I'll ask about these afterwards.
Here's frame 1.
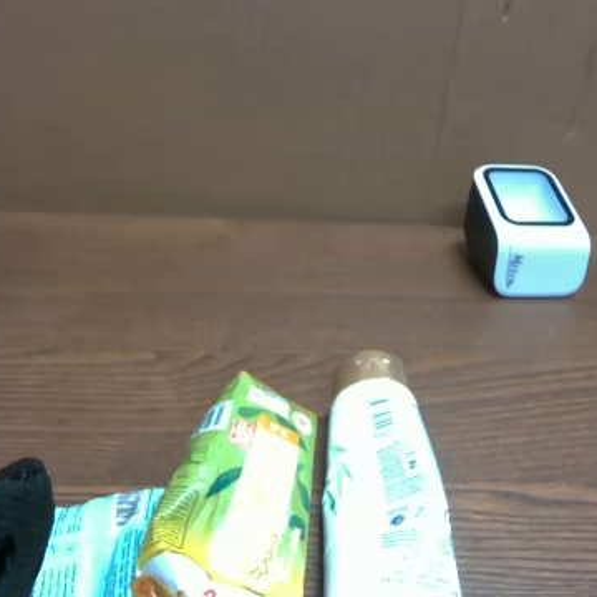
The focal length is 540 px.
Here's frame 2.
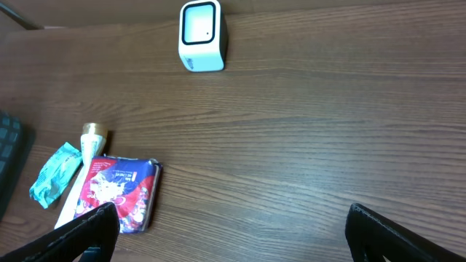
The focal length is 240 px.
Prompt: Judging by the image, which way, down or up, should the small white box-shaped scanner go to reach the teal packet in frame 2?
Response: down

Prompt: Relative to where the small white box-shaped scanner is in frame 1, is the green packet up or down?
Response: down

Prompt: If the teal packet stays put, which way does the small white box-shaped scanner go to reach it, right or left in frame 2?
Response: left

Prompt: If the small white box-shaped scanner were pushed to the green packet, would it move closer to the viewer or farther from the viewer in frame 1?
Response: closer

